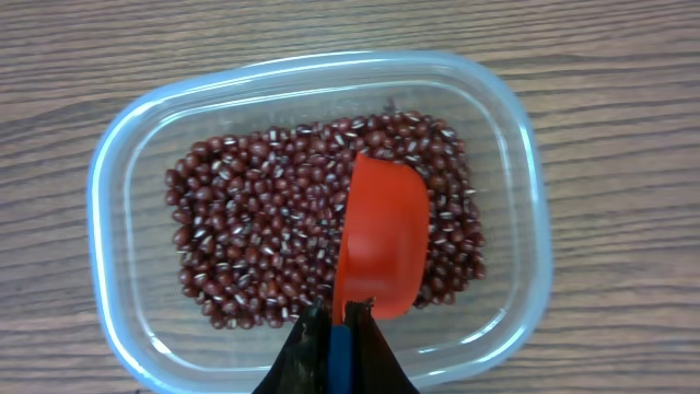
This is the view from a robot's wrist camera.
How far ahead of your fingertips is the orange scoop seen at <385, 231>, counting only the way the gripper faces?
2.7 centimeters
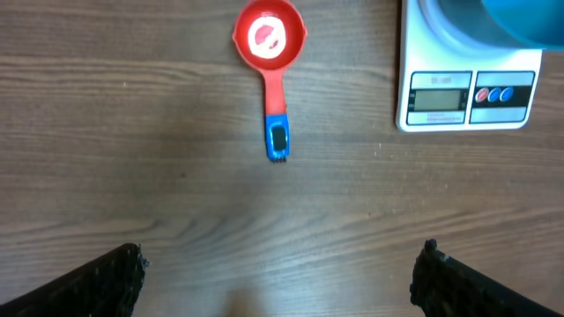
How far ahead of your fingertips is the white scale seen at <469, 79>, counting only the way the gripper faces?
23.2 centimeters
